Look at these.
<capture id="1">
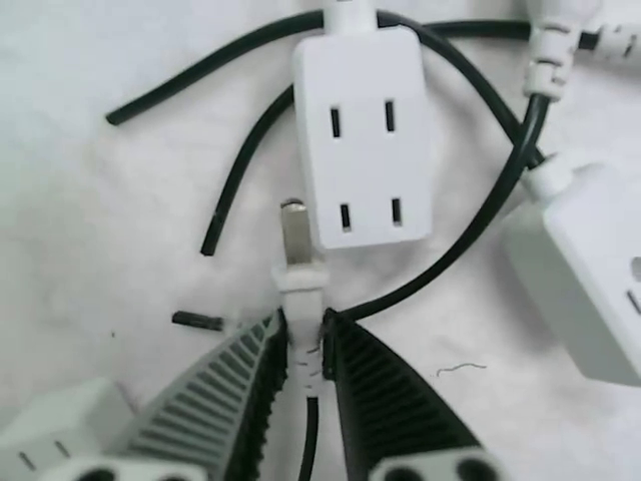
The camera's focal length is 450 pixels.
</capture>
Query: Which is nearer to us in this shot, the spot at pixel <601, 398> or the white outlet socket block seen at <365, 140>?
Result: The white outlet socket block seen at <365, 140>.
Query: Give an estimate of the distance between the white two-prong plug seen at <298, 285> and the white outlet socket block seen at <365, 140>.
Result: Approx. 1.5 inches.
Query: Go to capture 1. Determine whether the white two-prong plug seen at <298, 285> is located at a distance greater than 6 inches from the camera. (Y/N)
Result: N.
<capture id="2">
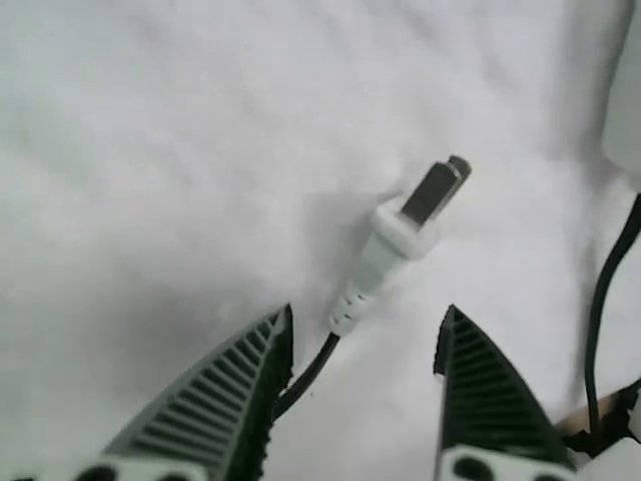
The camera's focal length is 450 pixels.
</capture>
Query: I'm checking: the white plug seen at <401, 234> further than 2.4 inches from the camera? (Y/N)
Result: Y.
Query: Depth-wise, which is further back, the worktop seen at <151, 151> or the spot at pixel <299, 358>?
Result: The spot at pixel <299, 358>.
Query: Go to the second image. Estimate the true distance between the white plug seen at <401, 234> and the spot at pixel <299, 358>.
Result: Approx. 2.1 inches.
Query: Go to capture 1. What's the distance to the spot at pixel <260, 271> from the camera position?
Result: Approx. 5.2 inches.
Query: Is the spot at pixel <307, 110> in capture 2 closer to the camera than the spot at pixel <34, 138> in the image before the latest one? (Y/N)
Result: Y.
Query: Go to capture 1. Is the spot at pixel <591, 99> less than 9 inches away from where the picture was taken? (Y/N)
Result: Y.
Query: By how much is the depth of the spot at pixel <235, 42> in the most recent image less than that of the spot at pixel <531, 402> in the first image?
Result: 1.9 inches.
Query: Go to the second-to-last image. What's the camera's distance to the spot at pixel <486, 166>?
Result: Approx. 4.8 inches.
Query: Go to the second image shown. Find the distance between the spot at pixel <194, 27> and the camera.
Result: Approx. 3.3 inches.
